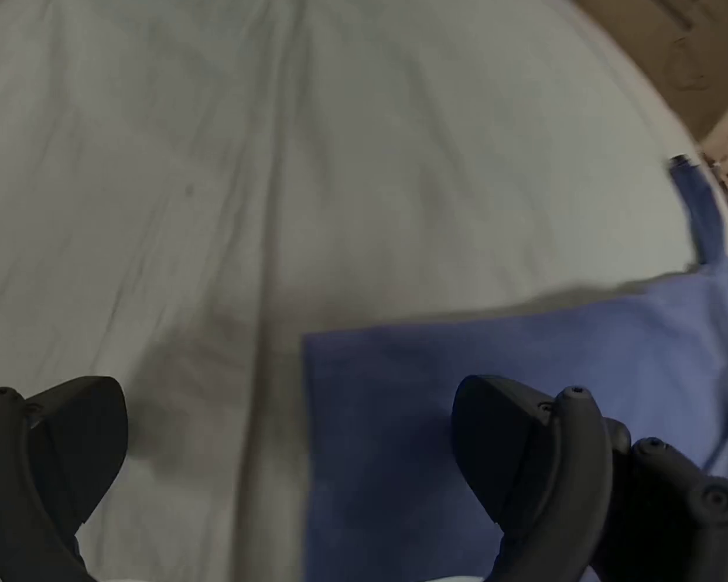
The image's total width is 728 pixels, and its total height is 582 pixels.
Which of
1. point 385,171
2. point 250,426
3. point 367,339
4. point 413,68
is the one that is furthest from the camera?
point 413,68

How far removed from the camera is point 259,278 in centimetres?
10.3

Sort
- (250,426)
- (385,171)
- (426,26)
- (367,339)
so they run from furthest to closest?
(426,26), (385,171), (367,339), (250,426)

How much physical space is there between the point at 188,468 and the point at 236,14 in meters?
0.244

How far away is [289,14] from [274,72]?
76 millimetres

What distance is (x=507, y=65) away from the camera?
0.206m

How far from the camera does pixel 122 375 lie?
0.081 metres

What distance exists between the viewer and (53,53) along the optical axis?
10.4cm

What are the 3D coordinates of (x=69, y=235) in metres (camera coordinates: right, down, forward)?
(-0.105, -0.016, 0.086)

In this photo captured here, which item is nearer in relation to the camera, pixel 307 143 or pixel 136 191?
pixel 136 191

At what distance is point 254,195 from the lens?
0.369 ft

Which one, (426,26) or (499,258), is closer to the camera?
(499,258)

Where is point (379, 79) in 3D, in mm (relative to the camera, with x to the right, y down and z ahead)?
(13, -112, 155)

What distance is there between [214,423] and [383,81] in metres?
0.175

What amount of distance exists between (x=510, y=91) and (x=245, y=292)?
0.214m

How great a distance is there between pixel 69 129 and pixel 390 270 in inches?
6.18

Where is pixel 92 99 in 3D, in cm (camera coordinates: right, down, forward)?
(-13.0, -9.1, 10.4)

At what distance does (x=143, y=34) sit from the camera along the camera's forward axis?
12.6 cm

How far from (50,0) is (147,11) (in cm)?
14.8

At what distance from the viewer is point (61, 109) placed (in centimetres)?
9.8

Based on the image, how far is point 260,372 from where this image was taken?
0.095 m

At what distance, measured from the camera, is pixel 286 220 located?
11.3 cm

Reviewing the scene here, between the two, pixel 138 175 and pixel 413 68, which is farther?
pixel 413 68
